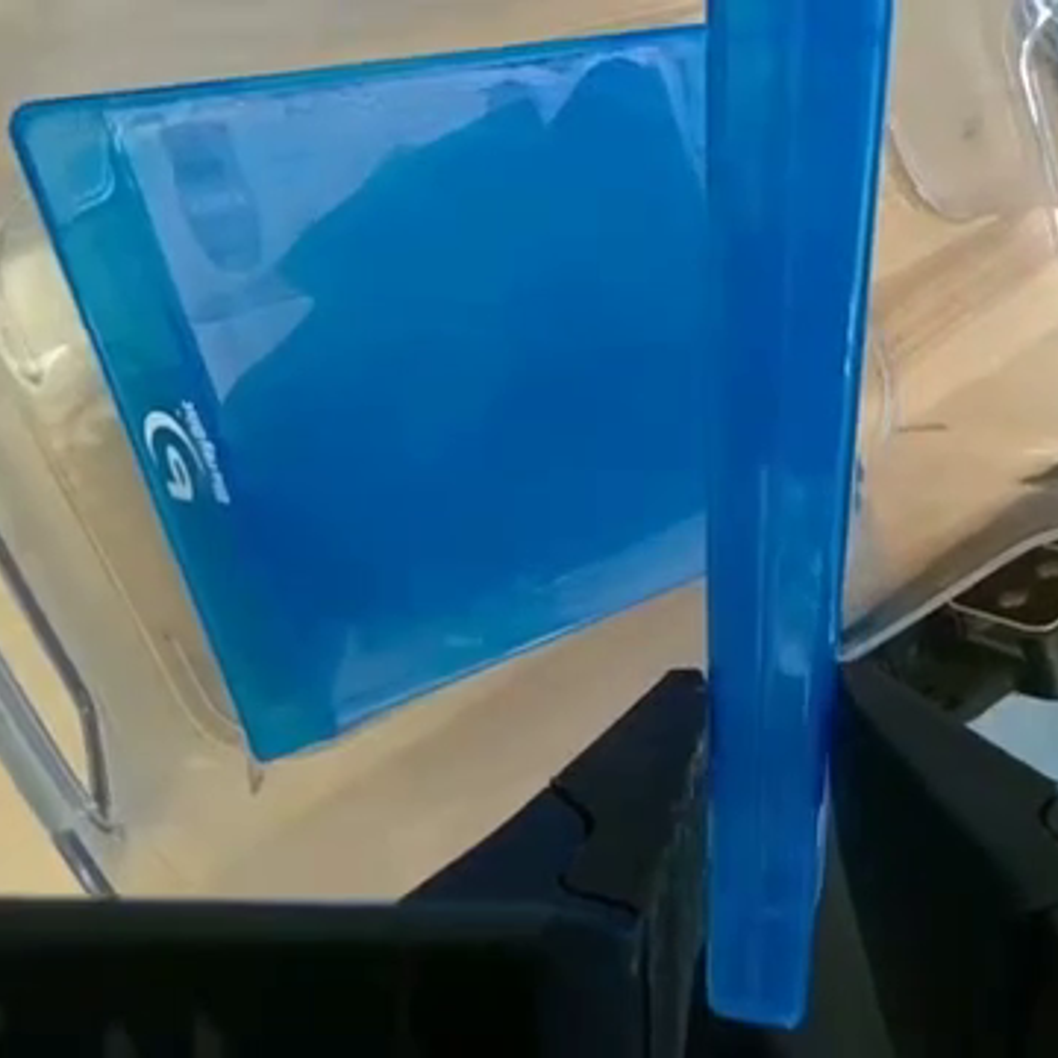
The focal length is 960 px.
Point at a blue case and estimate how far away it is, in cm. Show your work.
Location: (386, 248)
Opposite edges: (355, 68), (426, 687)
Apparent size = sqrt((426 - 355)**2 + (687 - 68)**2) = 623 px
True size ~ 14.2 cm
Distance from the camera = focal length * true size / apparent size = 960 * 14.2 / 623 = 21.9 cm
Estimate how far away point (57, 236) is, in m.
0.187
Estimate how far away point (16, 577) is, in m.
0.211
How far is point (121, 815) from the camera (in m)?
0.226
